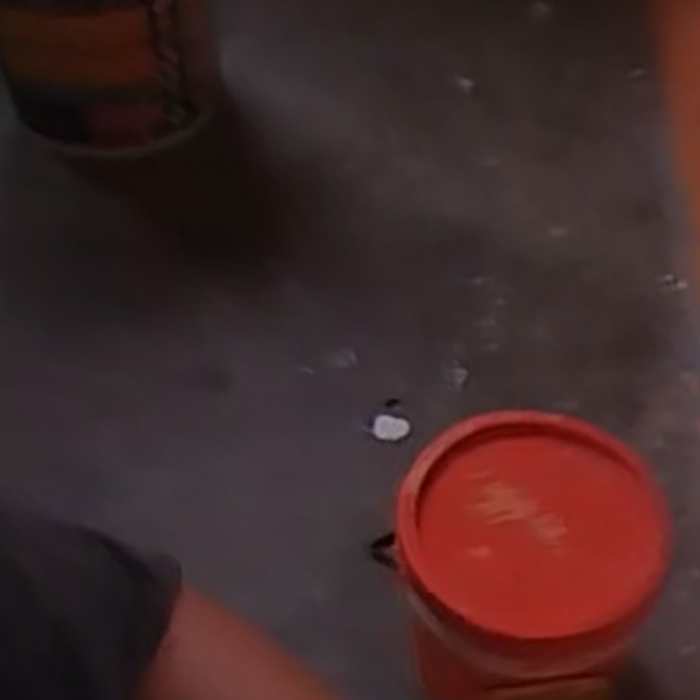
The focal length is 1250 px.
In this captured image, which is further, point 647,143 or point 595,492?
point 647,143

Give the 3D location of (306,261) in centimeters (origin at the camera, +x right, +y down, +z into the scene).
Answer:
(-5.0, -10.3, 145.3)

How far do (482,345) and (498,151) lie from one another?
408 mm

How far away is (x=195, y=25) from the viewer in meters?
1.476

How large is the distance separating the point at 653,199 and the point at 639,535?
718mm

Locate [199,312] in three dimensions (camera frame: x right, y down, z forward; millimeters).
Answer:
(-169, -42, 1412)

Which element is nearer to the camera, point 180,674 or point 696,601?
point 180,674

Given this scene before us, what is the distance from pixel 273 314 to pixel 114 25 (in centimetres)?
36.8

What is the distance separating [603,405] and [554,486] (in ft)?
0.981

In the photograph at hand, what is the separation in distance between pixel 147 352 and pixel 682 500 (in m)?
0.592

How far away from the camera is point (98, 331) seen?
141.5 centimetres

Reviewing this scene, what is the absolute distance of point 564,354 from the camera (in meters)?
1.243

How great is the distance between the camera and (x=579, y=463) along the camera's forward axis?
947mm

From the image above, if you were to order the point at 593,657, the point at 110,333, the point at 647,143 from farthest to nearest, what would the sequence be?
the point at 647,143
the point at 110,333
the point at 593,657

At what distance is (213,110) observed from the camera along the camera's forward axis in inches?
61.93

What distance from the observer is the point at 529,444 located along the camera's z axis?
0.953 m

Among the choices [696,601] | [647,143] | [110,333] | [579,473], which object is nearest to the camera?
[579,473]

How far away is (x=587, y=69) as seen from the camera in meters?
1.589

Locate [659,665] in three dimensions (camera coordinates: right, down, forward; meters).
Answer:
(0.263, 0.268, 1.057)

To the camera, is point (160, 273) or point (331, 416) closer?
point (331, 416)

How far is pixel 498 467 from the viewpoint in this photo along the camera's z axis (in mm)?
940

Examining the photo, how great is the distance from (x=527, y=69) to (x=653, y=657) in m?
0.867

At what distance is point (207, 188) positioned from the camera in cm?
148.1
